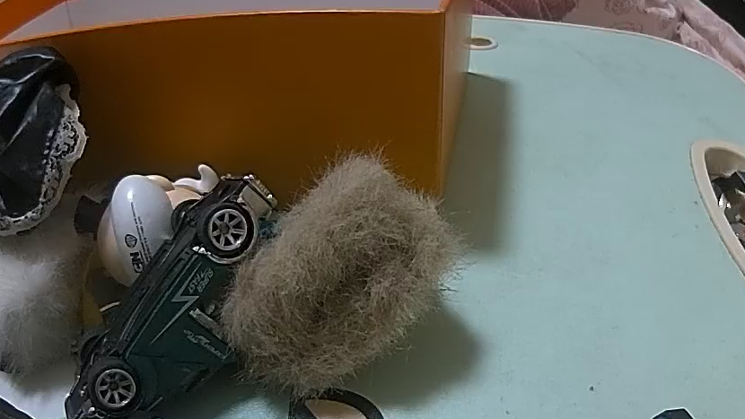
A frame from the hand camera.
Input: What's the brown fur ball at pixel (357, 261)'s width? Round it. Use a full sentence.
Output: The real-world width of the brown fur ball at pixel (357, 261) is close to 0.03 m.
Input: How big is the brown fur ball at pixel (357, 261) along its longest side? Round it. Use a full sentence.
Output: In real life, the brown fur ball at pixel (357, 261) is about 0.05 m long.
Input: Work out which of the brown fur ball at pixel (357, 261) and the orange box at pixel (273, 59) is closer to the camera. Use a full sentence.
Output: When the brown fur ball at pixel (357, 261) and the orange box at pixel (273, 59) are compared by distance to the camera, the closer is the brown fur ball.
